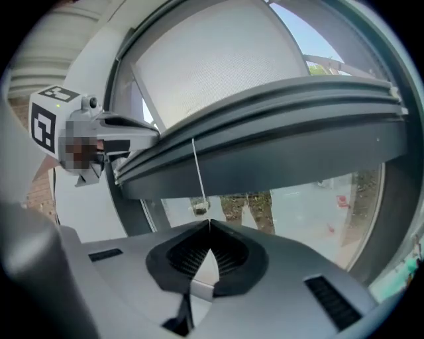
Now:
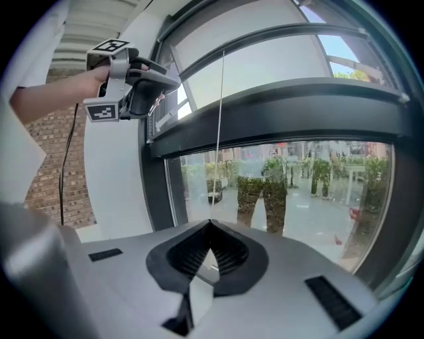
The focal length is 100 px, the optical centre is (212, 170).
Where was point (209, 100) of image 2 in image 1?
[177, 118]
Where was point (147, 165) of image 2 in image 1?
[122, 207]
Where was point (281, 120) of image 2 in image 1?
[265, 175]
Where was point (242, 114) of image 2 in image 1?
[211, 166]
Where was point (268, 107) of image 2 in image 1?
[245, 157]
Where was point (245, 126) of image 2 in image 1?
[216, 183]
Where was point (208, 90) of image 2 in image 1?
[175, 106]
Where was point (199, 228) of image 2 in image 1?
on the gripper
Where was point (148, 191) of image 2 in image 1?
[130, 233]
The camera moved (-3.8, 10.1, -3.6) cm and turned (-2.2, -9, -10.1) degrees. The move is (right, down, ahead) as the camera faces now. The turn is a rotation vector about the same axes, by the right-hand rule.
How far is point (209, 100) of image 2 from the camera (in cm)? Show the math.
In image 1: (177, 118)
Lens distortion: too large to triangulate
Depth by eye: about 55.1 cm
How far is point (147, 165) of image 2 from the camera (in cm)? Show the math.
In image 1: (122, 207)
Lens distortion: too large to triangulate
Depth by eye: about 41.7 cm
